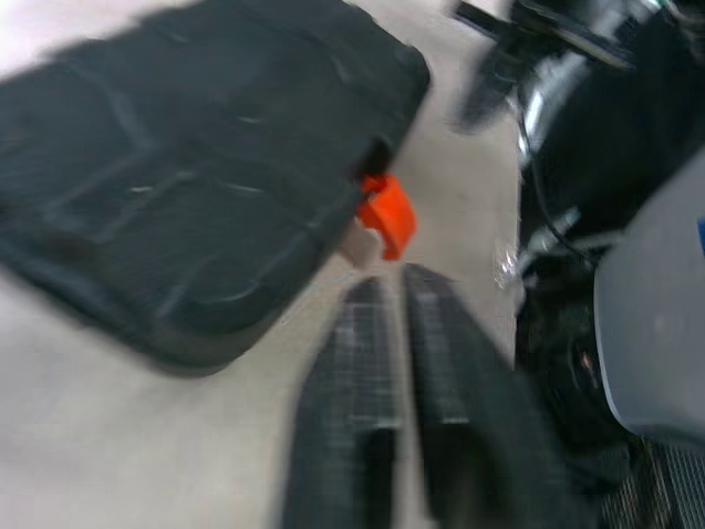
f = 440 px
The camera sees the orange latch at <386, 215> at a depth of 21.4 cm.
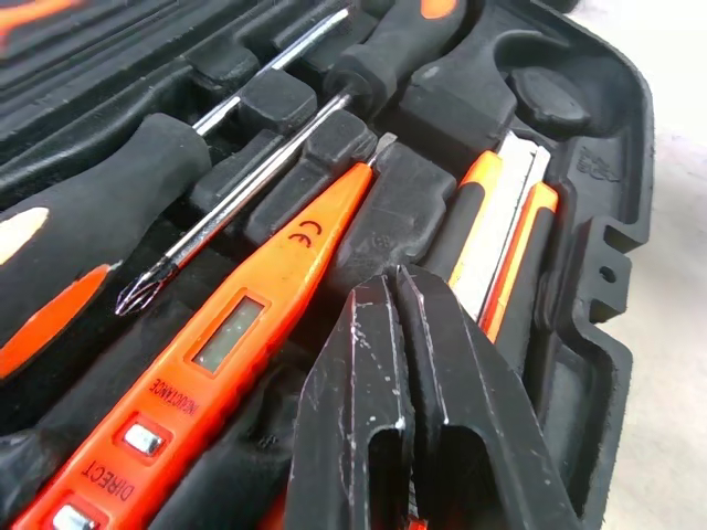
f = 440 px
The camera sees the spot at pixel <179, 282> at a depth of 9.6 cm.
